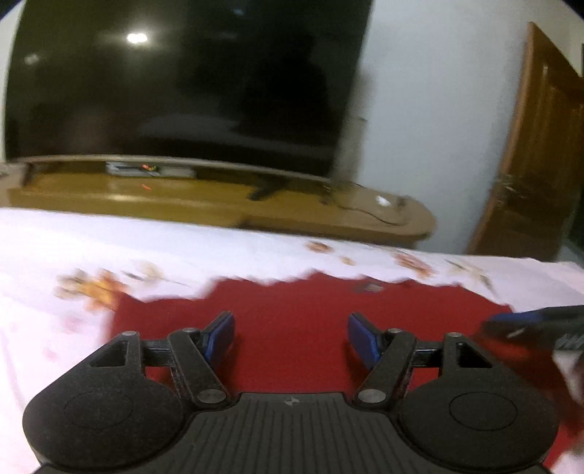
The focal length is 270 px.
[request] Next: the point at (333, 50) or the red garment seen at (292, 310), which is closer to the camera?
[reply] red garment seen at (292, 310)
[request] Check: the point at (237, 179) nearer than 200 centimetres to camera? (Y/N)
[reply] Y
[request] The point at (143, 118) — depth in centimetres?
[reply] 61.5
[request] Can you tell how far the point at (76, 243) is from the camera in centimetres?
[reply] 24.2
